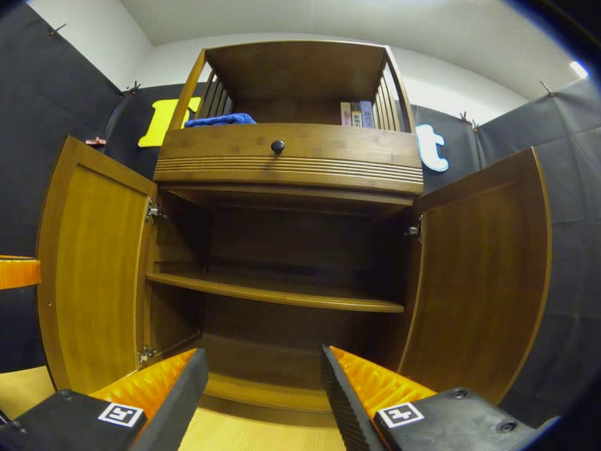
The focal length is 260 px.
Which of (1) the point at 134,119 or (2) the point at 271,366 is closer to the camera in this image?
(2) the point at 271,366

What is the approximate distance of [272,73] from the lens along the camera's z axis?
754 mm

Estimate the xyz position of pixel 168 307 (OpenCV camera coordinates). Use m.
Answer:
(-0.337, 0.241, 0.564)

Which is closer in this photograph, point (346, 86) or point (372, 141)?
point (372, 141)

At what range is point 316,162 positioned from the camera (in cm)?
47.5

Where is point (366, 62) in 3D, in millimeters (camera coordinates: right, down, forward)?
(238, -597, 653)

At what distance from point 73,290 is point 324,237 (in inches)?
27.45

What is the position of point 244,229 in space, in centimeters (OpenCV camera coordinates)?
(-18.7, 1.3, 83.6)

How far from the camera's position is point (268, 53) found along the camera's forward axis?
646mm

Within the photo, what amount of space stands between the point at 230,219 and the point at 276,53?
668 millimetres

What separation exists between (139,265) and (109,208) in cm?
16.4

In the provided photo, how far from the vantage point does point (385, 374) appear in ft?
0.33

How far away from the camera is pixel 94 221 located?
306 mm

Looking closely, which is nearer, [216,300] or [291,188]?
[291,188]

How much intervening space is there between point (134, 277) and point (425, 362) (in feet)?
1.87

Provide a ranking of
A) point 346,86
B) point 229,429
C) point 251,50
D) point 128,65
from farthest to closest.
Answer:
point 128,65 → point 346,86 → point 251,50 → point 229,429

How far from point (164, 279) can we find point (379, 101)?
2.916 ft

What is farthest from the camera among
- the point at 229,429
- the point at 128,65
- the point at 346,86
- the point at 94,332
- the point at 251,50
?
the point at 128,65

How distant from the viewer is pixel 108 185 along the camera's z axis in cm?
33.0

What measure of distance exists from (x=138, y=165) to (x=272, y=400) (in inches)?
42.55

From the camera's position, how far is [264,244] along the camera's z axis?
0.82 metres

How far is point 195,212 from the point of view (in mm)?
700

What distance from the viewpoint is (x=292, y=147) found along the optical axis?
48.6cm
